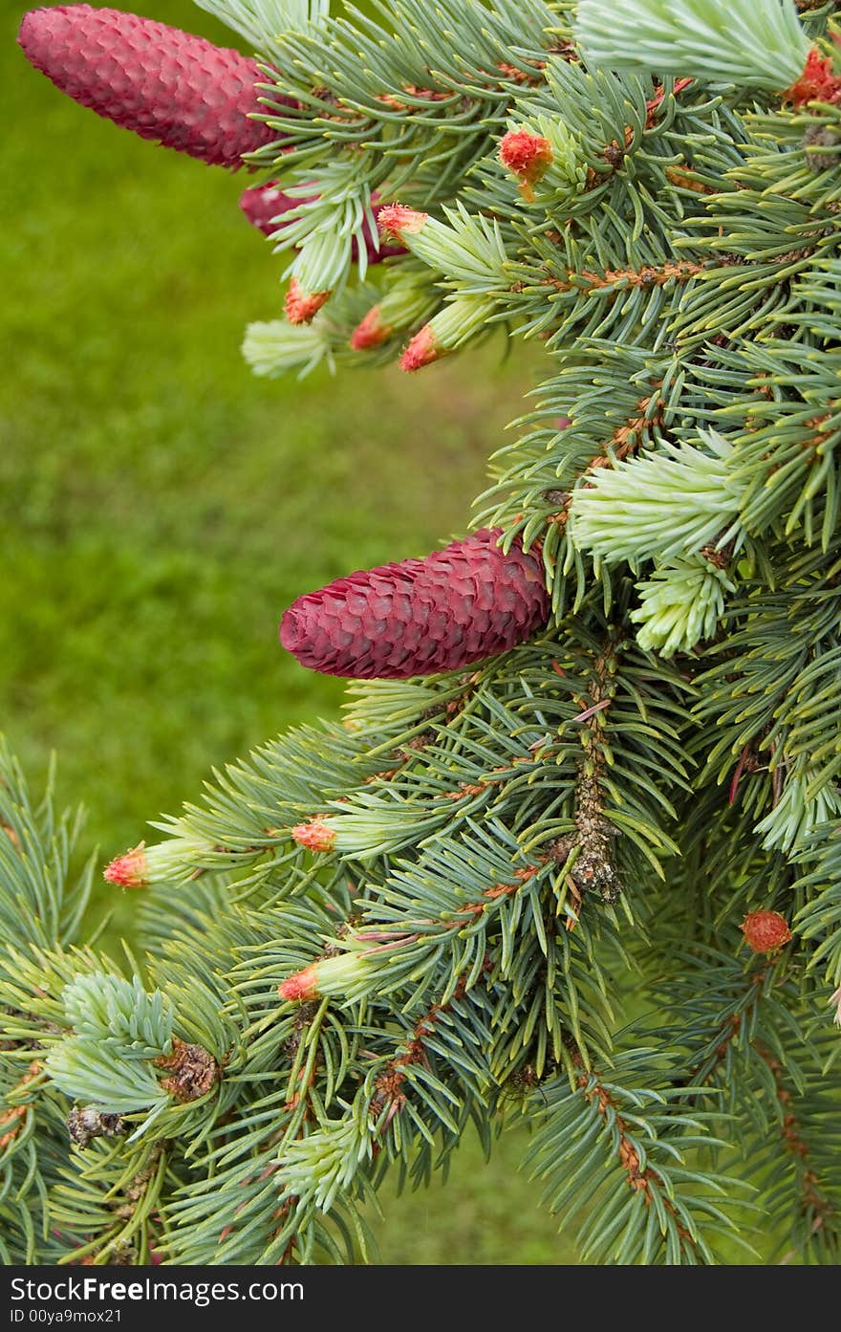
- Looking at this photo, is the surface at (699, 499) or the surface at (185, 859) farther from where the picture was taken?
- the surface at (185, 859)
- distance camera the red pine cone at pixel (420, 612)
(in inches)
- 15.6 inches
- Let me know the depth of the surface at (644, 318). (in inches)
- 15.9 inches
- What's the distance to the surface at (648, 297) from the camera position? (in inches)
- 16.0 inches
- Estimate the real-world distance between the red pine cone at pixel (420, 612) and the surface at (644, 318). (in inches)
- 3.3 inches
